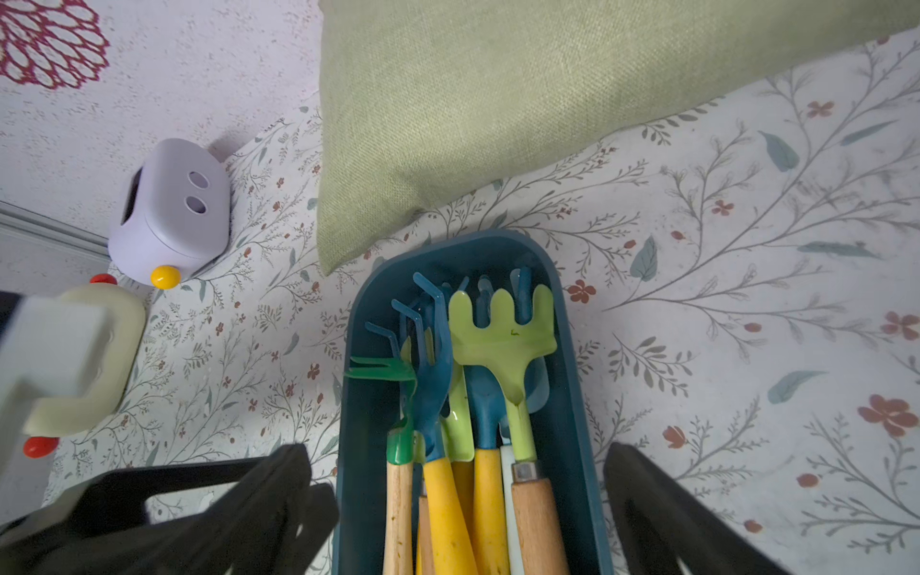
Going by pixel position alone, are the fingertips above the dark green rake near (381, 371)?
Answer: No.
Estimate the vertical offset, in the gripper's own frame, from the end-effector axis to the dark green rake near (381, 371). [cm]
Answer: It's 7.2 cm down.
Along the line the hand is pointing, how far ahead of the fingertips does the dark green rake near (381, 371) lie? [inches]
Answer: Around 4.8 in forward.
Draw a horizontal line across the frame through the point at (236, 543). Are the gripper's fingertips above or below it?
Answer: In the frame, the gripper's fingertips are above the point at (236, 543).
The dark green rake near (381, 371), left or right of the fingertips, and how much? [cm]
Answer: It's 5.7 cm left.
